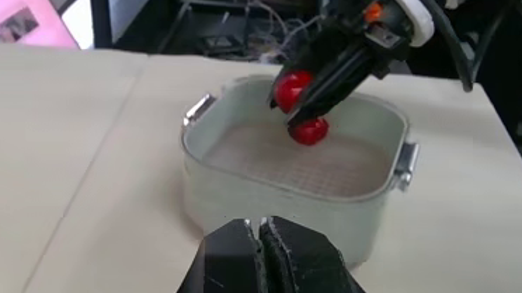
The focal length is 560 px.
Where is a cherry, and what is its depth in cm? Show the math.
Location: (310, 132)
Opposite edges: (294, 141), (328, 124)
Apparent size = √((328 − 294)² + (141 − 124)²) = 38 px
Actual size ≈ 2.9 cm
Distance = focal length × actual size ÷ apparent size = 560 × 2.9 ÷ 38 = 42.7 cm
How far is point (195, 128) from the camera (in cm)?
38.6
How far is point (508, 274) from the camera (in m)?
0.397
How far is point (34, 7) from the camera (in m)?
1.031
